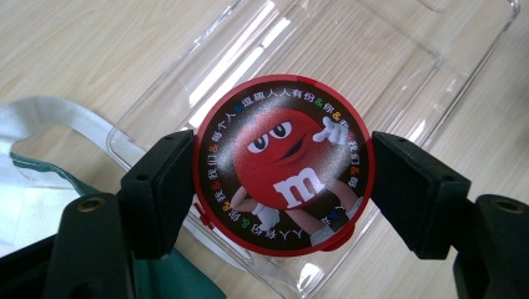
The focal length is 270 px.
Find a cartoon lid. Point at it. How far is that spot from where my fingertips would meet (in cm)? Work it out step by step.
Where the fingertips would meet: pixel (288, 154), depth ≈ 11.2 cm
Cartoon lid: pixel (283, 158), depth ≈ 8.4 cm
Forward = object depth − fingertip depth = 8.4 − 11.2 = -2.8 cm
Right of the fingertips ≈ -0.4 cm
Down from the fingertips ≈ 0.1 cm
Straight-line distance = √(forward² + right² + down²) = √((-2.8)² + (-0.4)² + 0.1²) = 2.8 cm
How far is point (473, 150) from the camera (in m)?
0.253
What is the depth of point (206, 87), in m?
0.256
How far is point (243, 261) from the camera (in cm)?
23.1
